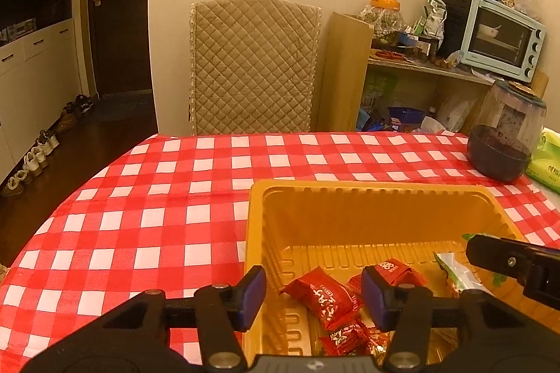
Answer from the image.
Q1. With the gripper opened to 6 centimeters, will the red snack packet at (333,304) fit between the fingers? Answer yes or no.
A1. Yes

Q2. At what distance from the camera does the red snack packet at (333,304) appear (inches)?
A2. About 9.2 inches from the camera.

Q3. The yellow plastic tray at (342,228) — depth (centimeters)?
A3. 31.7 centimeters.

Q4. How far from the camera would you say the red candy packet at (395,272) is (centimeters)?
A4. Around 26.7 centimeters.

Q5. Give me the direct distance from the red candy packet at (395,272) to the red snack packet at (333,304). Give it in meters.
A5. Roughly 0.069 meters in a straight line.

